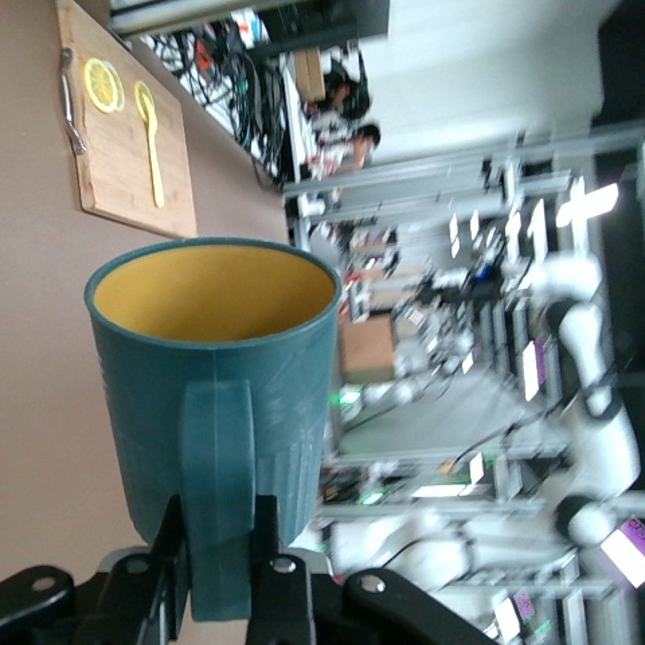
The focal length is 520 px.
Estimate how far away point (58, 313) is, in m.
0.520
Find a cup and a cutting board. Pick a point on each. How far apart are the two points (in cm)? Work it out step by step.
Cup: at (214, 328), depth ≈ 21.6 cm
Cutting board: at (114, 180), depth ≈ 63.0 cm
Offset in the image plane ≈ 23.5 cm
Depth offset = 63.0 - 21.6 = 41.4 cm
Straight-line distance = sqrt(offset in the image plane^2 + depth offset^2) = sqrt(23.5^2 + 41.4^2) = 47.6 cm
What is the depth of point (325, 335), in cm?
15.3
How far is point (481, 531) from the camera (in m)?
1.093
